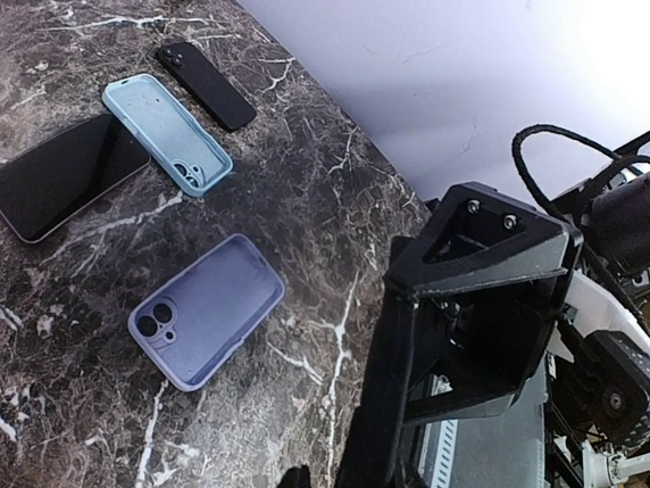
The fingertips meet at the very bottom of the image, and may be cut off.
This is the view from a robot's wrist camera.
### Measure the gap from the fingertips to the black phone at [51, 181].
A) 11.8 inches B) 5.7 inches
A

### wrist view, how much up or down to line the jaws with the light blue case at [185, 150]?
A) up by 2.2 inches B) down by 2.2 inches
A

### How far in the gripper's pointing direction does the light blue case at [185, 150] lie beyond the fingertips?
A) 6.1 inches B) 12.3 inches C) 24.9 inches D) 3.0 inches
B

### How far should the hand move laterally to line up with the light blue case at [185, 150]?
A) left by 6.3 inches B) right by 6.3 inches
A

